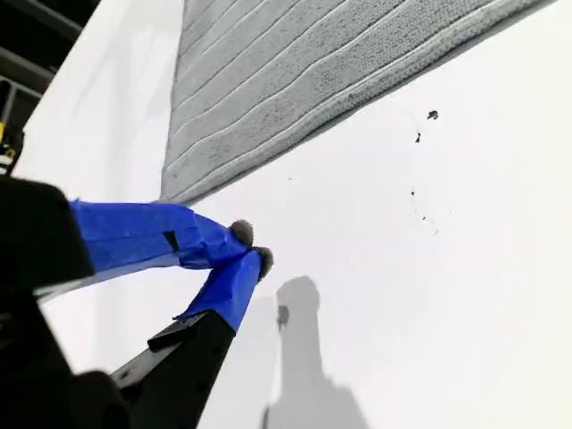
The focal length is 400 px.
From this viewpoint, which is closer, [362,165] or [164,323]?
[362,165]

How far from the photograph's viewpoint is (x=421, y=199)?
13.6 centimetres

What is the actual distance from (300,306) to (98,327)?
0.183 m

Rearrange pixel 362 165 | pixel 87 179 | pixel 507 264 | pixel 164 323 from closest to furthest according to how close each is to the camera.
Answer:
1. pixel 507 264
2. pixel 362 165
3. pixel 164 323
4. pixel 87 179

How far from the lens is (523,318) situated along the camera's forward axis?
0.106 m

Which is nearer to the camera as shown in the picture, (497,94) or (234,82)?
(497,94)

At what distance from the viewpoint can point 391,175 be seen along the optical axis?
14.7 centimetres

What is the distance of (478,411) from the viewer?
10.6 cm

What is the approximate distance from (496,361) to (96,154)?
16.23 inches

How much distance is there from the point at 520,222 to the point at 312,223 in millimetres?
77

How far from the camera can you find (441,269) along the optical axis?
0.124m

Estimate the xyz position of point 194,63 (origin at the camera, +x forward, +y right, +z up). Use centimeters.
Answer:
(29.7, -7.0, 11.0)

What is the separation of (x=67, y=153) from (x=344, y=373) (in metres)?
0.497

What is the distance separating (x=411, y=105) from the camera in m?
0.150

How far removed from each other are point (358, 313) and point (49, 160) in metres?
0.579

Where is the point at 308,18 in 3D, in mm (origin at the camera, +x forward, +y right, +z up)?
(209, 10, 101)

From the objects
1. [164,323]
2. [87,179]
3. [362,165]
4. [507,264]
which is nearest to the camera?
[507,264]

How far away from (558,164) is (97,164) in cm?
39.5

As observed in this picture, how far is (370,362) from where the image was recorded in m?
0.131

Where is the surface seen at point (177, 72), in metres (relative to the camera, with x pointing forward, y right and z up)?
(0.317, -0.087, 0.110)

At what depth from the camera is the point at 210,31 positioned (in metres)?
0.297

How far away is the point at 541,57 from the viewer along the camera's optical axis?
123 millimetres
